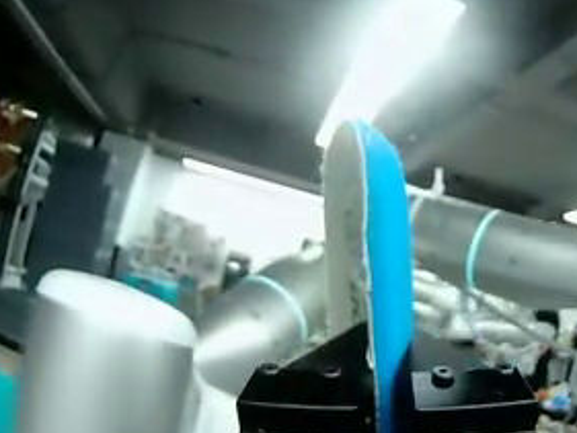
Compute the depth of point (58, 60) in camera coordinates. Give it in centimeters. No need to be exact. 416 cm
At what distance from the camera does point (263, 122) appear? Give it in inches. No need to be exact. 245 in
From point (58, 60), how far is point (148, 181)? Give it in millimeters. 2874 mm
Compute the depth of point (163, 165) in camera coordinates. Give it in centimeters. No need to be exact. 681 cm
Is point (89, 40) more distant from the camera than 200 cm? yes
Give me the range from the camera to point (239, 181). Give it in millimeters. 6814 mm
